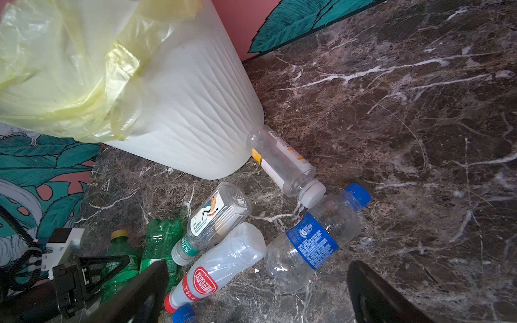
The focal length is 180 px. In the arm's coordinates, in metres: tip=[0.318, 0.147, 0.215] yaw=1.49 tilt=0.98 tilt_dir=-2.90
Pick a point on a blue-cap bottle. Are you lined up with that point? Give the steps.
Blue-cap bottle: at (313, 240)
Spot straight below the gripper: (308, 263)
Offset right in the picture: about 0.009 m
Offset up in the picture: about 0.024 m
Picture right, in the arm's axes = (cos(yaw), sin(yaw)) = (cos(1.49), sin(1.49)) = (0.081, 0.997)
Picture up, in the arm's axes = (-sin(yaw), cos(yaw)) = (-0.997, 0.081)
Move = offset right * picture right + offset up * picture up = 0.009 * (0.081, 0.997) + 0.024 * (-0.997, 0.081) = (-0.023, 0.011) m
Target = tip + move = (0.318, 0.147) + (-0.023, 0.011) = (0.295, 0.158) m
Length of the move = sqrt((-0.023)^2 + 0.011^2) = 0.025 m
Lined up (within 0.02 m)? 0.025 >= 0.02, so no
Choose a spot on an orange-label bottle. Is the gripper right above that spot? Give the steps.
Orange-label bottle: at (282, 165)
Spot straight below the gripper: (308, 263)
Offset right in the picture: about -0.021 m
Offset up in the picture: about 0.124 m
Picture right, in the arm's axes = (cos(yaw), sin(yaw)) = (cos(1.49), sin(1.49)) = (0.081, 0.997)
Picture up, in the arm's axes = (-sin(yaw), cos(yaw)) = (-0.997, 0.081)
Move = offset right * picture right + offset up * picture up = -0.021 * (0.081, 0.997) + 0.124 * (-0.997, 0.081) = (-0.125, -0.011) m
Target = tip + move = (0.318, 0.147) + (-0.125, -0.011) = (0.193, 0.136) m
Length of the move = sqrt((-0.125)^2 + (-0.011)^2) = 0.125 m
Lined up (within 0.02 m)? 0.125 >= 0.02, so no
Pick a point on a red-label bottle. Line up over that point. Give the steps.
Red-label bottle: at (218, 268)
Spot straight below the gripper: (308, 263)
Offset right in the picture: about -0.128 m
Offset up in the picture: about -0.005 m
Picture right, in the arm's axes = (cos(yaw), sin(yaw)) = (cos(1.49), sin(1.49)) = (0.081, 0.997)
Picture up, in the arm's axes = (-sin(yaw), cos(yaw)) = (-0.997, 0.081)
Move = offset right * picture right + offset up * picture up = -0.128 * (0.081, 0.997) + (-0.005) * (-0.997, 0.081) = (-0.005, -0.128) m
Target = tip + move = (0.318, 0.147) + (-0.005, -0.128) = (0.313, 0.019) m
Length of the move = sqrt((-0.005)^2 + (-0.128)^2) = 0.128 m
Lined up before the move (within 0.02 m)? 0.128 >= 0.02, so no
